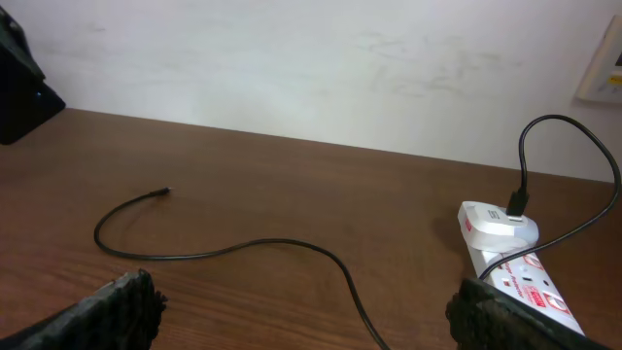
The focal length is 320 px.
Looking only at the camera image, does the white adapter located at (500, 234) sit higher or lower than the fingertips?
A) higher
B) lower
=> A) higher
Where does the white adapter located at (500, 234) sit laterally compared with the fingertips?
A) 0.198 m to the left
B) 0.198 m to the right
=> B) 0.198 m to the right
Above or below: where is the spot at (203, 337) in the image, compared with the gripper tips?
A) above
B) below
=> B) below
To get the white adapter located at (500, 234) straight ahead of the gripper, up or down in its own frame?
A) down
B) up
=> A) down
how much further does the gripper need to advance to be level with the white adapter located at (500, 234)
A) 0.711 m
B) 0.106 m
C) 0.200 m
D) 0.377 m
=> C) 0.200 m
